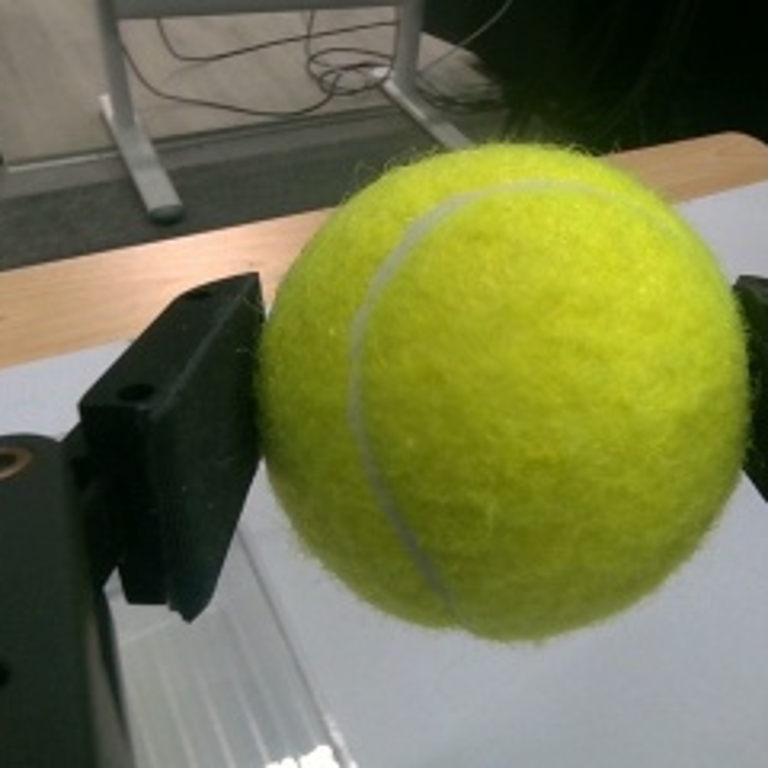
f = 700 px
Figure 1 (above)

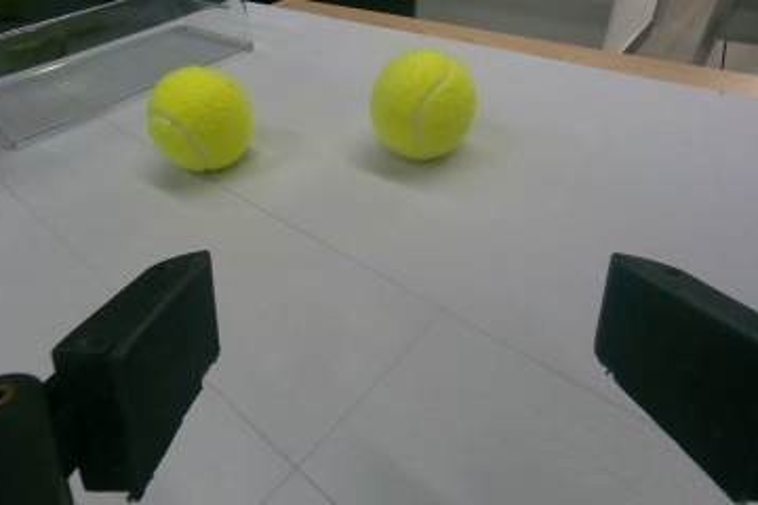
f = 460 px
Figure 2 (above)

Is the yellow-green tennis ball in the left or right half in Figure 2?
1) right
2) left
2
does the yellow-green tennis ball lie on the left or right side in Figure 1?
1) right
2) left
1
